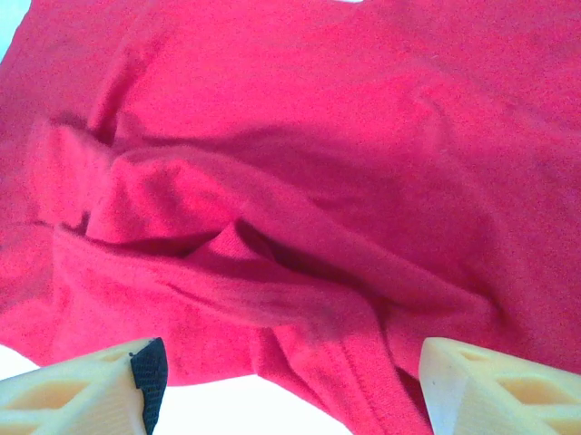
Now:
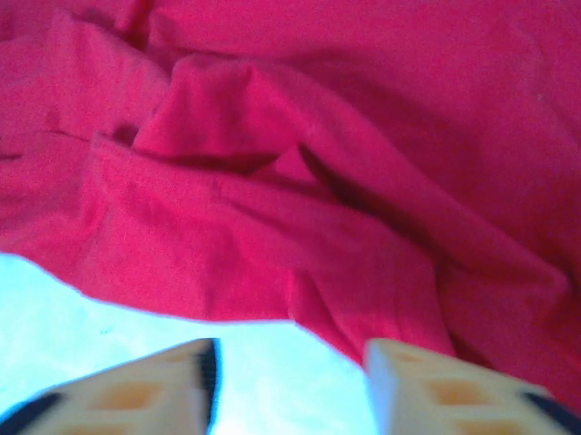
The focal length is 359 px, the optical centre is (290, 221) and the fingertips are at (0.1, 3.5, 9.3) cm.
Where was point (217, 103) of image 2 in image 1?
[154, 192]
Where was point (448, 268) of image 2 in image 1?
[387, 307]
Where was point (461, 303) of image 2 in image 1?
[403, 337]
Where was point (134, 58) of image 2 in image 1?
[95, 153]
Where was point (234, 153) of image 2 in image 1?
[180, 233]
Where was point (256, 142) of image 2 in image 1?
[198, 222]
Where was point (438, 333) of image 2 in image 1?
[388, 366]
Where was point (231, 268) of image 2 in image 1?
[195, 334]
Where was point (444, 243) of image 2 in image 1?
[378, 285]
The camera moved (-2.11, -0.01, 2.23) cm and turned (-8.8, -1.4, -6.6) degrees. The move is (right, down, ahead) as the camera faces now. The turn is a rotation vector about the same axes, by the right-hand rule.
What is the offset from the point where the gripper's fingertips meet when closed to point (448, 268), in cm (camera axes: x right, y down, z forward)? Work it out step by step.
Same point in image 1: (387, 307)
Lens distortion: small
Without the rotation = (387, 307) rotated by (8.8, 1.4, 6.6) degrees = (387, 262)
Shift in x = 387 - 448 = -61 px
Pixels from centre = 387 - 290 = 97 px
Depth = (focal length * move right - pixels from centre * move ahead) / shift = (359 * (-2.11) - 97 * 2.23) / (-61) = (-757.49 - 216.31) / (-61) = -973.8 / (-61) = 16.0 cm
Right of the camera = (x - centre x) * depth / focal length = (448 - 290) * 16.0 / 359 = 7.0 cm
Down from the camera = (y - centre y) * depth / focal length = (268 - 221) * 16.0 / 359 = 2.1 cm
Offset = (right, down, depth) - fingertips = (7.0, 2.1, 16.0) - (0.1, 3.5, 9.3) = (6.9, -1.4, 6.7) cm
Would closing now pinch that exact spot? no
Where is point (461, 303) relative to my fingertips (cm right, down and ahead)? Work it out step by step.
Same point in image 1: (403, 337)
Lens distortion: small
Without the rotation = (403, 337) rotated by (8.8, 1.4, 6.6) degrees = (398, 291)
Shift in x = 398 - 461 = -63 px
Pixels from centre = 398 - 290 = 108 px
Depth = (focal length * move right - pixels from centre * move ahead) / shift = (359 * (-2.11) - 108 * 2.23) / (-63) = (-757.49 - 240.84) / (-63) = -998.33 / (-63) = 15.8 cm
Right of the camera = (x - centre x) * depth / focal length = (461 - 290) * 15.8 / 359 = 7.5 cm
Down from the camera = (y - centre y) * depth / focal length = (303 - 221) * 15.8 / 359 = 3.6 cm
Offset = (right, down, depth) - fingertips = (7.5, 3.6, 15.8) - (0.1, 3.5, 9.3) = (7.4, 0.1, 6.5) cm
Would closing now pinch that exact spot? no
